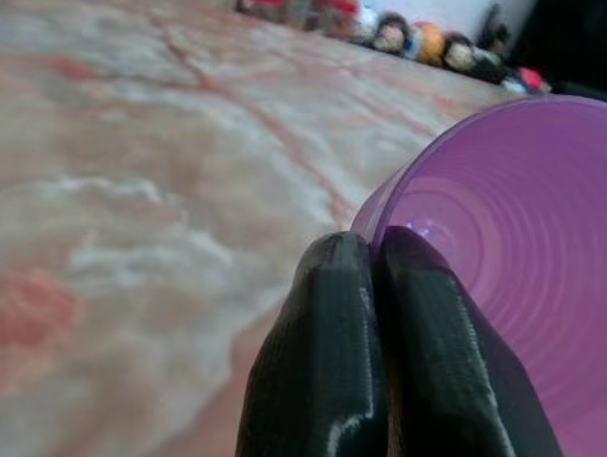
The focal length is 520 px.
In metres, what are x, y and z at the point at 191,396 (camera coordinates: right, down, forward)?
(-0.043, 0.065, 0.200)

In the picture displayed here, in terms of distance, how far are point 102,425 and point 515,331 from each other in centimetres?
14.2

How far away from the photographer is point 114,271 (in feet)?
0.801

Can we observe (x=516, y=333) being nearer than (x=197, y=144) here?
Yes

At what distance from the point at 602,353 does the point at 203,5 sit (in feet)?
2.379

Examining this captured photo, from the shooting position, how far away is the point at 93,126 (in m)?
0.354

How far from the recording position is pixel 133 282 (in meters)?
0.241

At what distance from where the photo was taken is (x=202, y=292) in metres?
0.247

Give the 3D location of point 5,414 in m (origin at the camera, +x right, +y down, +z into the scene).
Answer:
(-0.100, 0.062, 0.177)

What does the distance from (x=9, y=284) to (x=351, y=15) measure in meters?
1.334

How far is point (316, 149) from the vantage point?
41.7 centimetres

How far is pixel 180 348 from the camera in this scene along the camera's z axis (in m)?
0.217

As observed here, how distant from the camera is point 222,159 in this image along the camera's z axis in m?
0.362

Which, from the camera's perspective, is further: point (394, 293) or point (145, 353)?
point (145, 353)

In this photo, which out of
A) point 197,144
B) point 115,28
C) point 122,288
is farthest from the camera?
point 115,28

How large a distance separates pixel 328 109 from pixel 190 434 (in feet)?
1.250

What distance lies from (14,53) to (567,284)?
444mm

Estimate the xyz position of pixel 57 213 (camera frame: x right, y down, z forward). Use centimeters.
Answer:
(-12.7, -0.8, 26.8)

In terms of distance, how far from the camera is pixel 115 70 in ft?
1.454

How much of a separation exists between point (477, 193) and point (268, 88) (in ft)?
1.281

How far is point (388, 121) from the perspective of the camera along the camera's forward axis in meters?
0.529

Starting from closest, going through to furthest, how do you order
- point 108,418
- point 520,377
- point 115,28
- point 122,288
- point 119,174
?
1. point 520,377
2. point 108,418
3. point 122,288
4. point 119,174
5. point 115,28

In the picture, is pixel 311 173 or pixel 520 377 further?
pixel 311 173
